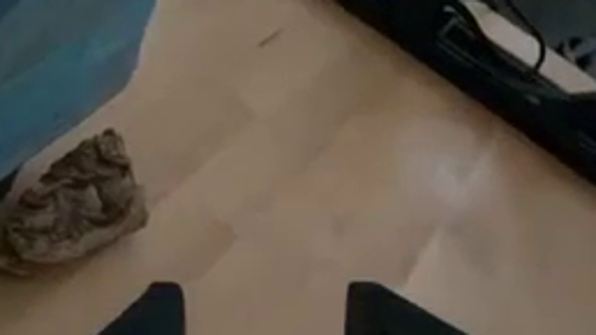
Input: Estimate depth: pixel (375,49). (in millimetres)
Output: Depth: 611 mm.
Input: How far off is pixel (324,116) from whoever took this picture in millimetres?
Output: Roughly 515 mm from the viewpoint.
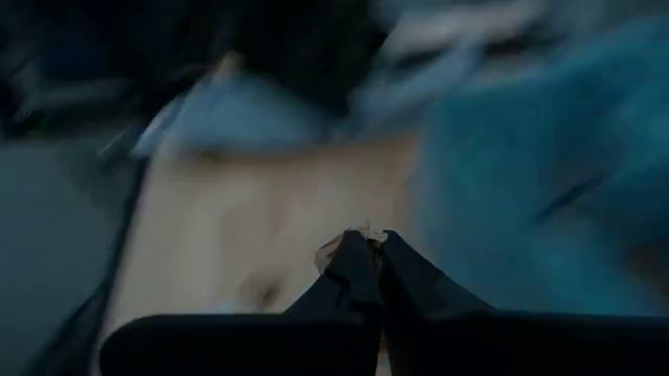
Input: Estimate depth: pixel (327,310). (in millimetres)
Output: Depth: 61 mm.
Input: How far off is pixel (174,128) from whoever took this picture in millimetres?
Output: Roughly 479 mm from the viewpoint.
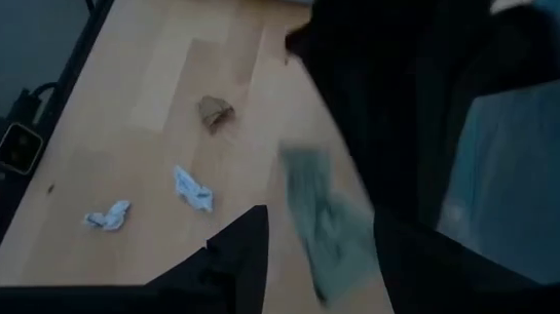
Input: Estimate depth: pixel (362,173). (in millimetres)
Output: Depth: 113 mm.
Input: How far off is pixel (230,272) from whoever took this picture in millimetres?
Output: Roughly 63 mm from the viewpoint.
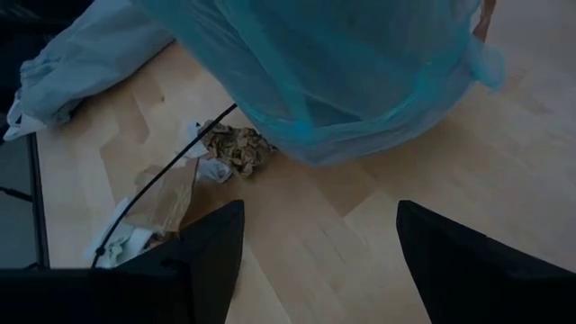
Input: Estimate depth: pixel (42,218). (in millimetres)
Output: Depth: 422 mm.
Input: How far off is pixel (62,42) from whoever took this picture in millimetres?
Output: Roughly 441 mm from the viewpoint.
